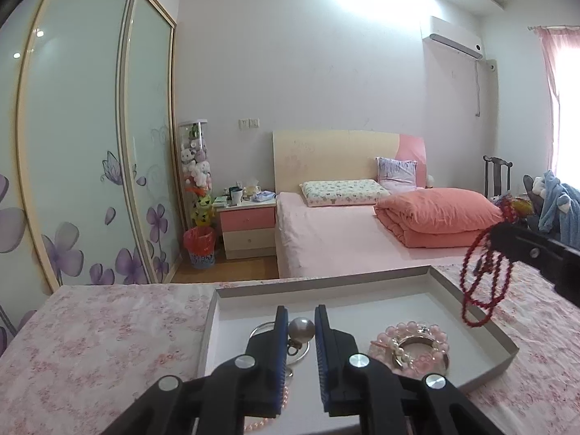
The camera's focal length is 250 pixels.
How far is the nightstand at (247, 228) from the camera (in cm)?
206.2
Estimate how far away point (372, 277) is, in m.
0.348
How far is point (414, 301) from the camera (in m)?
0.329
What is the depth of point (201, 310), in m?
0.326
